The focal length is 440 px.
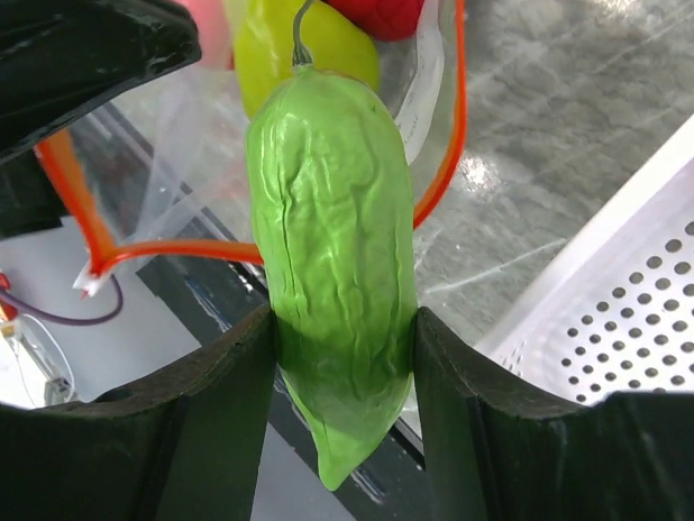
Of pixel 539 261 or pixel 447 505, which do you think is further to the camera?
pixel 539 261

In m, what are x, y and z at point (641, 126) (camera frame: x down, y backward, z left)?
(-0.067, -0.212, -0.146)

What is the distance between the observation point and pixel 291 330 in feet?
0.41

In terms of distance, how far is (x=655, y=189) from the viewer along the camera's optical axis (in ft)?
0.47

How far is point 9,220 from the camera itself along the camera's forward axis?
384 mm

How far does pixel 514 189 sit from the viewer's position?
256 mm

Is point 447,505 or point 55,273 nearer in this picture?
point 447,505

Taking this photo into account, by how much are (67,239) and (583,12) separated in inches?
25.21

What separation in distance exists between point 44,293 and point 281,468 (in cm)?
50.5

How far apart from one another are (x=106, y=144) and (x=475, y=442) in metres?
0.53

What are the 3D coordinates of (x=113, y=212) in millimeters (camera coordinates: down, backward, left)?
(-55, -510, 267)

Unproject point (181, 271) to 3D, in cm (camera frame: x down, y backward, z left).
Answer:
(1.1, -46.8, 17.4)

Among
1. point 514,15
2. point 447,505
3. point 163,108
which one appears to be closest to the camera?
point 447,505

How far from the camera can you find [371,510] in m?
0.41

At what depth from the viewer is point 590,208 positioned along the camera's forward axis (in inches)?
9.29

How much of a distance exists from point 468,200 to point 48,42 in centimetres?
22.1

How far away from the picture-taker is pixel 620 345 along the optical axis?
245mm

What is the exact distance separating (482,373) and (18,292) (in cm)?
91.5

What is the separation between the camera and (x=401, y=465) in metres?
0.37

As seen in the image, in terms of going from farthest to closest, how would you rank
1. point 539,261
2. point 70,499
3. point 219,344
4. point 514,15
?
point 539,261 > point 514,15 > point 219,344 > point 70,499

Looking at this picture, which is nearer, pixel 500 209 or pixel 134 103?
pixel 500 209

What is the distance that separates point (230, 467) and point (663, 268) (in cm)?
23.0

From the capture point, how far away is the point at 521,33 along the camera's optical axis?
9.07 inches
